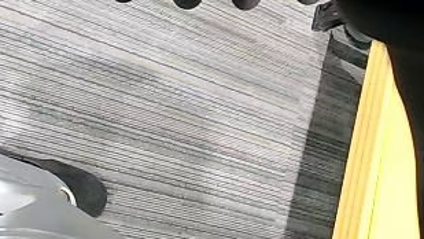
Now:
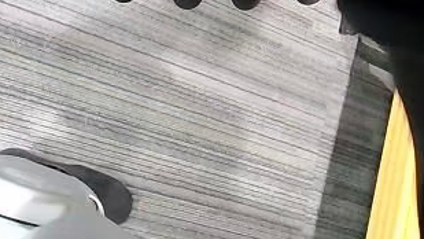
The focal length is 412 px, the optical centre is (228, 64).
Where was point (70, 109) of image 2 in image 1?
[43, 103]
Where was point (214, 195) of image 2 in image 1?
[189, 188]
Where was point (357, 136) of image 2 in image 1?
[328, 129]
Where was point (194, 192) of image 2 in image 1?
[168, 186]
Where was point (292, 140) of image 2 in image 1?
[266, 134]
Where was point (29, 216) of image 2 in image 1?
out of view
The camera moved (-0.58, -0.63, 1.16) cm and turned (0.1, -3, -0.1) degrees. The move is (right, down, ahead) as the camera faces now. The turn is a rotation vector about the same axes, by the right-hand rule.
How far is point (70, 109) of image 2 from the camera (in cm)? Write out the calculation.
Same point in image 1: (43, 103)
Lens distortion: small
With the camera's turn undone = (43, 103) rotated by (-0.1, 3, 0.1) degrees = (68, 103)
Disparity in y = 103 - 109 = -6 px, too small to triangulate
Depth: about 53.6 cm
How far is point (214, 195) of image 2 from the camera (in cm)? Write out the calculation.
Same point in image 1: (189, 188)
Lens distortion: small
With the camera's turn undone = (189, 188) rotated by (-0.1, 3, 0.1) degrees = (210, 188)
Disparity in y = 188 - 195 = -7 px, too small to triangulate
Depth: about 59.7 cm
